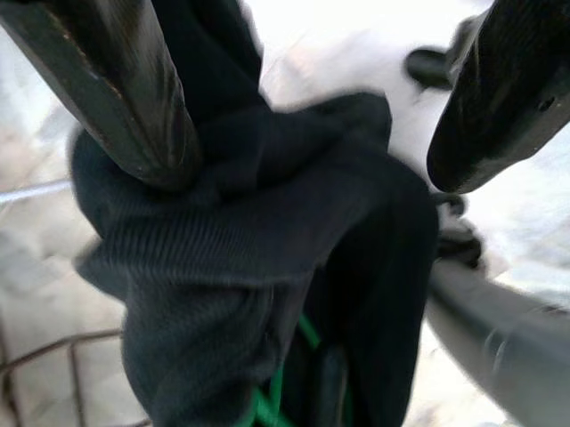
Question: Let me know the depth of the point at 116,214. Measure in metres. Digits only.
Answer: 0.08

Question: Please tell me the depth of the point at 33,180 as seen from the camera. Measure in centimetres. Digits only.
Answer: 89

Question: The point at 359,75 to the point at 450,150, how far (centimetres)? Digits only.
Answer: 66

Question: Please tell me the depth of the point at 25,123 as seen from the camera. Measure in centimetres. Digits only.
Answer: 85

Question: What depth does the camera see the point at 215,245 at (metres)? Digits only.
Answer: 0.08

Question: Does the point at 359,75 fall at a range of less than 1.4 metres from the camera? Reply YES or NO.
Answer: YES.

